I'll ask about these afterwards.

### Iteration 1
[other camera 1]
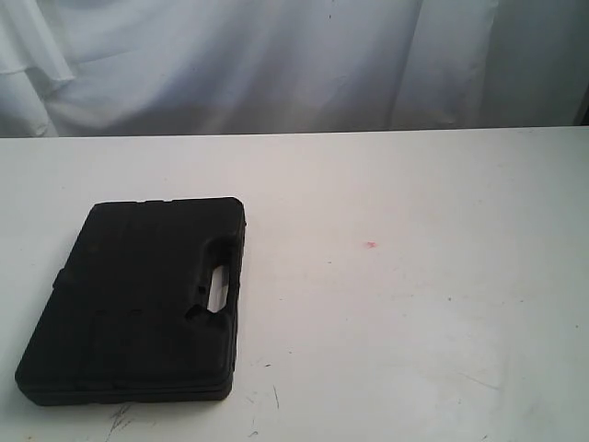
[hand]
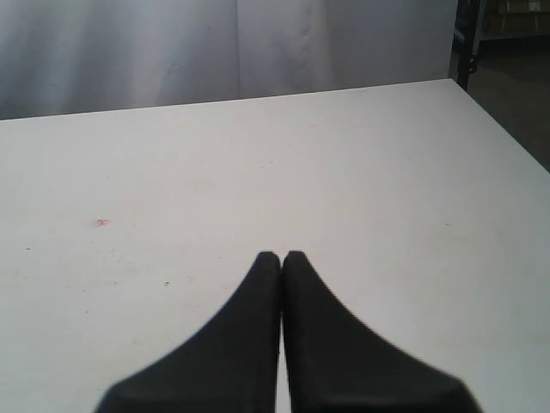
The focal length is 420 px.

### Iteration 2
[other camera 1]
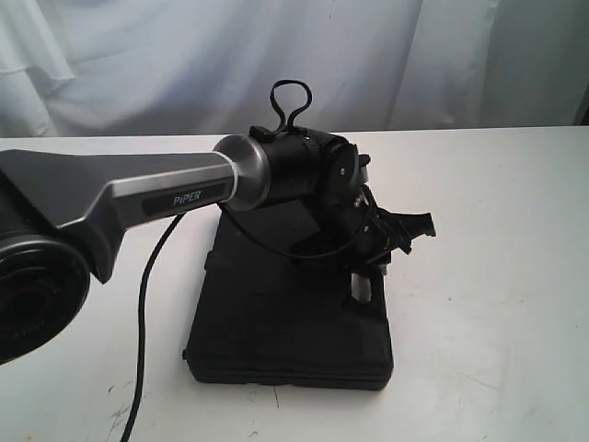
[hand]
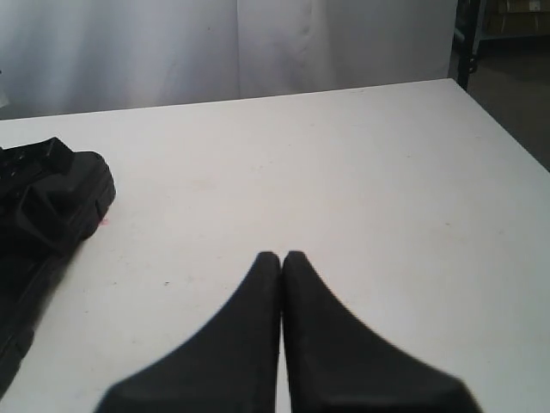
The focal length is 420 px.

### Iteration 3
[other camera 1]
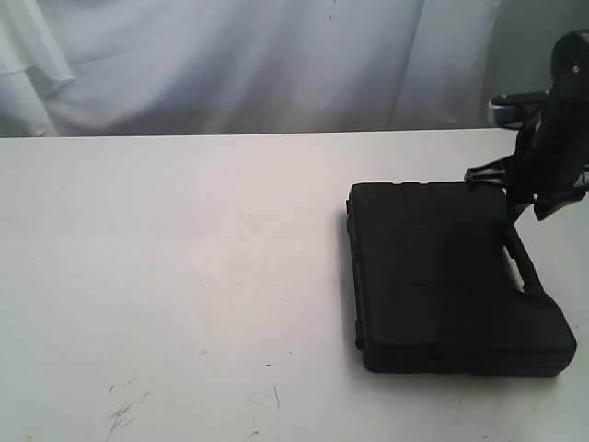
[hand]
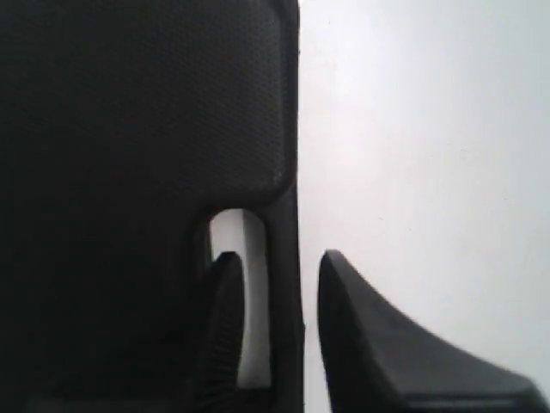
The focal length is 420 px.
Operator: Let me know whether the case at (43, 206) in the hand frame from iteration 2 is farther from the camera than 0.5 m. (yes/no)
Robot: No
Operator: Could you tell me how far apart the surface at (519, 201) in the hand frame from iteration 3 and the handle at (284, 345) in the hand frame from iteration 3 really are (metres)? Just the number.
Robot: 0.143
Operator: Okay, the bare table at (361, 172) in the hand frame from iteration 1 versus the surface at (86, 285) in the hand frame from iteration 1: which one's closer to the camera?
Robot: surface at (86, 285) in the hand frame from iteration 1
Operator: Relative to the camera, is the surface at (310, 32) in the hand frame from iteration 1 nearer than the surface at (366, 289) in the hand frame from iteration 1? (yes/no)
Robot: No
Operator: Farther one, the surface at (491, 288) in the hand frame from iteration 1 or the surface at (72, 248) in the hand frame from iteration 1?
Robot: surface at (72, 248) in the hand frame from iteration 1
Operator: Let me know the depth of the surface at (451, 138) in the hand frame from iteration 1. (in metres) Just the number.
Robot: 0.527
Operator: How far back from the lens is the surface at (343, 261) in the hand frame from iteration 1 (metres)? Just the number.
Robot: 0.372
